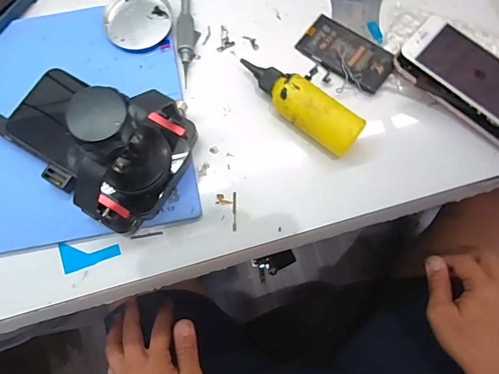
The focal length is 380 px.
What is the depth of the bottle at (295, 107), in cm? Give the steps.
Edge pixels: (240, 59), (355, 141)
Physical size ≈ 12.3 cm
Size in the image = √((355 − 240)² + (141 − 59)²) = 141 px
Distance = focal length × physical size / size in the image = 380 × 12.3 / 141 = 33.1 cm
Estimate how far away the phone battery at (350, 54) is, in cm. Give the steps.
Edge pixels: (306, 30), (387, 79)
Physical size ≈ 8.7 cm
Size in the image = √((387 − 306)² + (79 − 30)²) = 95 px
Distance = focal length × physical size / size in the image = 380 × 8.7 / 95 = 34.8 cm
